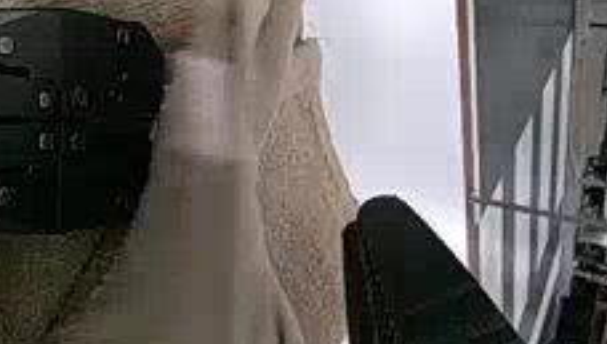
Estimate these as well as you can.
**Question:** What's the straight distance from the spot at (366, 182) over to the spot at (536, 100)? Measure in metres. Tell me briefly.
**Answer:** 4.87 m or so.

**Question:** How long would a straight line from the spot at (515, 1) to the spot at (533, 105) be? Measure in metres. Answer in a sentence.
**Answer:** The distance is about 1.22 m.

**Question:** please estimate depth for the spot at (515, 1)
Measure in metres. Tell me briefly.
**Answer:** Estimated at 3.83 m.

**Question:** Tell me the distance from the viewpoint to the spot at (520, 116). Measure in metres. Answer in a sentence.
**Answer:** I'd say 4.38 m.

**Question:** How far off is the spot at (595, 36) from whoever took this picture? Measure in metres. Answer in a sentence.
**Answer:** The camera is 6.77 m from the spot at (595, 36).

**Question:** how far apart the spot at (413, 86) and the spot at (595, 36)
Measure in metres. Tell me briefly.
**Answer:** Roughly 7.48 m.

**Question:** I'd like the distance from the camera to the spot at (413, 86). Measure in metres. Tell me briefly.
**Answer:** Roughly 0.42 m from the viewpoint.

